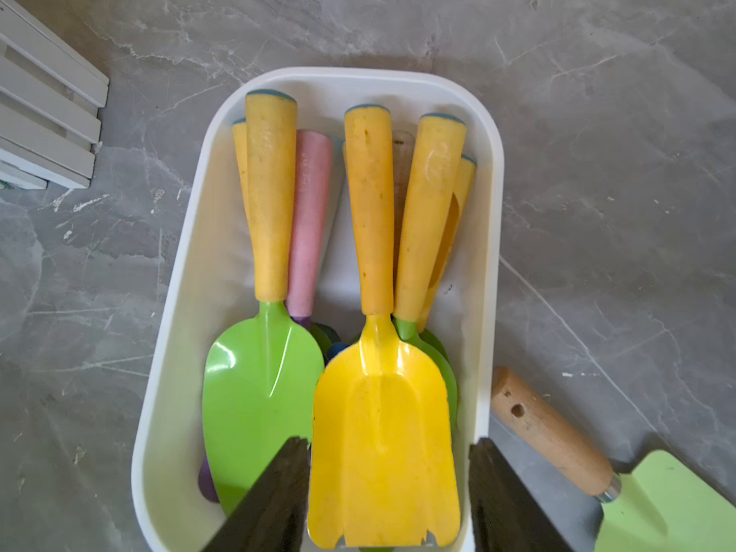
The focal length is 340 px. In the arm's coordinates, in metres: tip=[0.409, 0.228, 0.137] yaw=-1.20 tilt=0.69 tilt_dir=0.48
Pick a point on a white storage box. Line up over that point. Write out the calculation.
White storage box: at (211, 300)
Going straight down, the gripper lands at: (394, 404)
Error right in the image ≈ -0.109 m
Error up in the image ≈ 0.051 m
Image right, in the arm's axes = (cos(yaw), sin(yaw)) = (cos(-1.20), sin(-1.20)) = (0.362, -0.932)
Image up, in the arm's axes = (-sin(yaw), cos(yaw)) = (0.932, 0.362)
Move = error right × image right + error up × image up = -0.109 × (0.362, -0.932) + 0.051 × (0.932, 0.362) = (0.008, 0.120) m
Target = tip + move = (0.409, 0.228) + (0.008, 0.120) = (0.417, 0.348) m
Length of the move = √(0.008² + 0.120²) = 0.120 m
Lined up before moving (within 0.02 m)? 0.120 ≥ 0.02, so no
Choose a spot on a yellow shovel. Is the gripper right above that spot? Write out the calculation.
Yellow shovel: at (383, 497)
Going straight down, the gripper lands at: (394, 404)
Error right in the image ≈ -0.006 m
Error up in the image ≈ -0.040 m
Image right, in the arm's axes = (cos(yaw), sin(yaw)) = (cos(-1.20), sin(-1.20)) = (0.362, -0.932)
Image up, in the arm's axes = (-sin(yaw), cos(yaw)) = (0.932, 0.362)
Move = error right × image right + error up × image up = -0.006 × (0.362, -0.932) + (-0.040) × (0.932, 0.362) = (-0.039, -0.009) m
Target = tip + move = (0.409, 0.228) + (-0.039, -0.009) = (0.370, 0.219) m
Length of the move = √((-0.039)² + (-0.009)²) = 0.040 m
Lined up (within 0.02 m)? 0.040 ≥ 0.02, so no
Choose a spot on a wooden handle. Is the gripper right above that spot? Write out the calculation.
Wooden handle: at (539, 425)
Going straight down, the gripper lands at: (394, 404)
Error right in the image ≈ 0.076 m
Error up in the image ≈ -0.010 m
Image right, in the arm's axes = (cos(yaw), sin(yaw)) = (cos(-1.20), sin(-1.20)) = (0.362, -0.932)
Image up, in the arm's axes = (-sin(yaw), cos(yaw)) = (0.932, 0.362)
Move = error right × image right + error up × image up = 0.076 × (0.362, -0.932) + (-0.010) × (0.932, 0.362) = (0.018, -0.074) m
Target = tip + move = (0.409, 0.228) + (0.018, -0.074) = (0.427, 0.154) m
Length of the move = √(0.018² + (-0.074)²) = 0.076 m
Lined up (within 0.02 m)? 0.076 ≥ 0.02, so no
